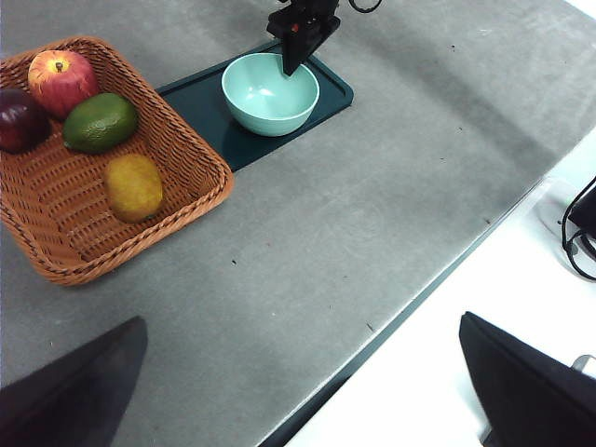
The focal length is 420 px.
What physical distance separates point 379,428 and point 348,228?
21.3 cm

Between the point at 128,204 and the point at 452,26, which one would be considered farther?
the point at 452,26

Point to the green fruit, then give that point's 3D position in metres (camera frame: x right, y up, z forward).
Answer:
(99, 122), at (-0.219, 0.108, 0.452)

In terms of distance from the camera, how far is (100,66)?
1.695 feet

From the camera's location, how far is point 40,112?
1.507ft

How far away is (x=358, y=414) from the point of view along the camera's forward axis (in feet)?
1.279

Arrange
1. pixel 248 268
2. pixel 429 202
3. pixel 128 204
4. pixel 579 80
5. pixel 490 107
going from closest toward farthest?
1. pixel 128 204
2. pixel 248 268
3. pixel 429 202
4. pixel 490 107
5. pixel 579 80

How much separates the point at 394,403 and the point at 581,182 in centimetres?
43.0

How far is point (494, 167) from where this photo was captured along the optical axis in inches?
23.23

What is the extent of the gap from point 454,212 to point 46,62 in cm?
50.0

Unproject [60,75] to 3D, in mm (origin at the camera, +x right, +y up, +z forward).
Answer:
(-260, 158, 452)

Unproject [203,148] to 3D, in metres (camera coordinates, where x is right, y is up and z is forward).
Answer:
(-0.107, 0.079, 0.444)

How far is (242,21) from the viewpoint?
0.677 metres

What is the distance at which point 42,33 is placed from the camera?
59.3 centimetres

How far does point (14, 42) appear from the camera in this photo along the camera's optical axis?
1.892 feet

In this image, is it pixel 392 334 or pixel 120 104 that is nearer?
pixel 392 334

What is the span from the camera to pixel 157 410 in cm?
36.6

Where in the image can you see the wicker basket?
(187, 199)

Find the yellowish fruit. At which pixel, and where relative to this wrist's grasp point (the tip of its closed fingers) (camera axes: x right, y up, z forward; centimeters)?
(133,186), offset (-17.0, 6.6, 29.5)
